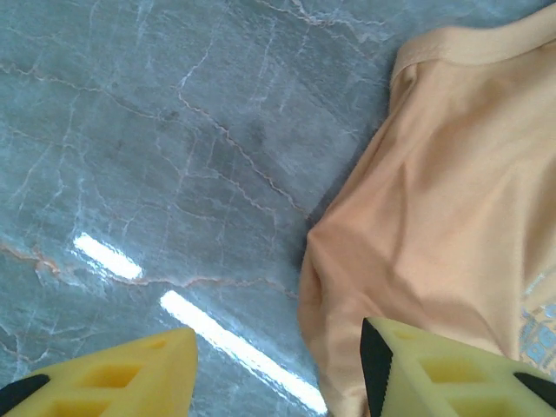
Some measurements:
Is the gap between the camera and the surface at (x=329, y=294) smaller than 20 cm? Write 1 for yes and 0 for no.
1
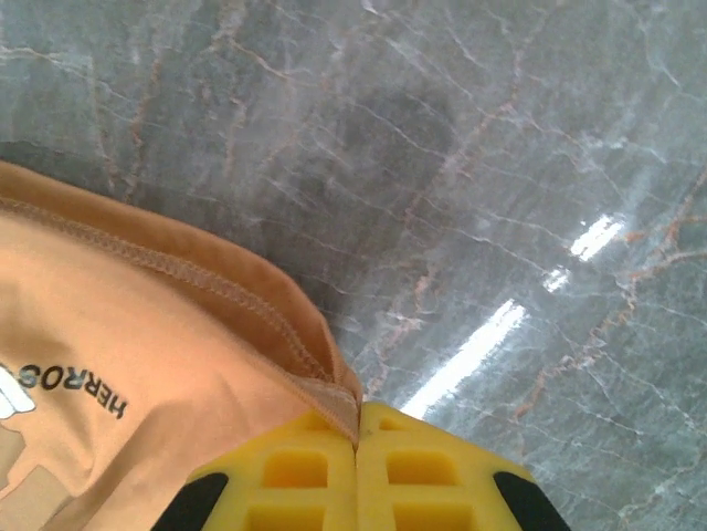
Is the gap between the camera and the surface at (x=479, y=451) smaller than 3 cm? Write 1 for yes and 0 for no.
0
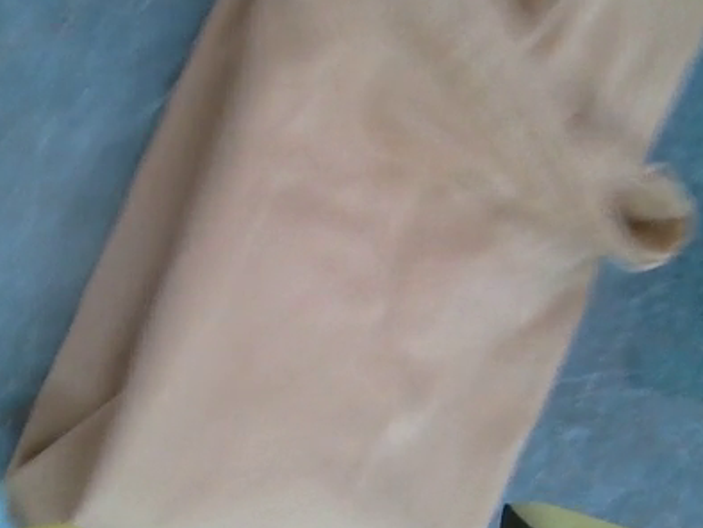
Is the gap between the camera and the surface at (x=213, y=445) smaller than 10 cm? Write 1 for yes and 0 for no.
0
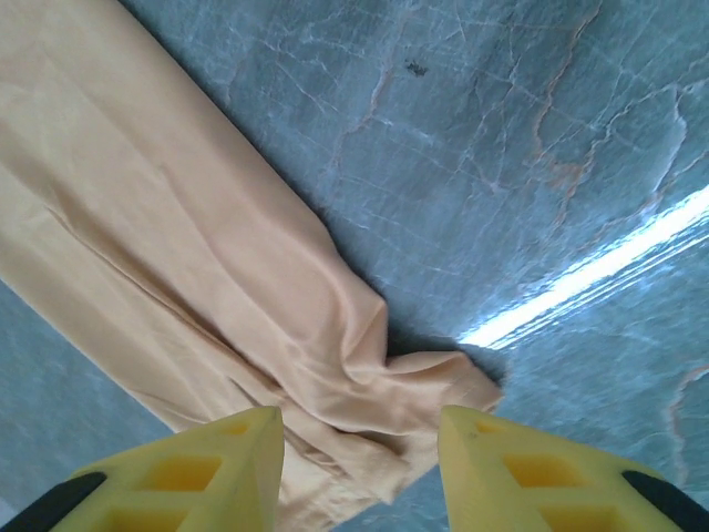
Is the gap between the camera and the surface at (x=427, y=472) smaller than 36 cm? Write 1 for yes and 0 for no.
1
